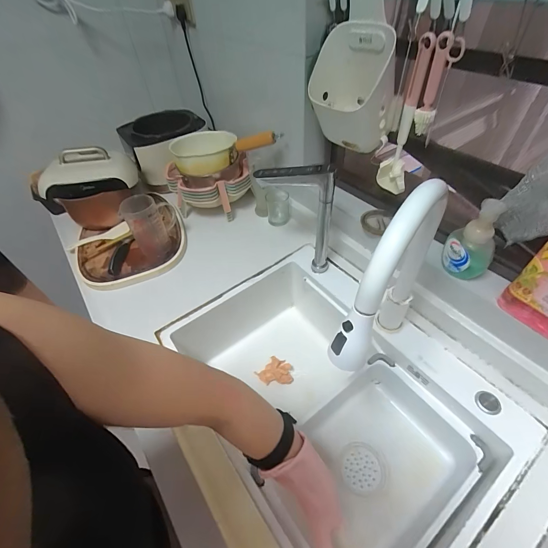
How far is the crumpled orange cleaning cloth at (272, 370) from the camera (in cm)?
79.2
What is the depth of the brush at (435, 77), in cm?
46.7
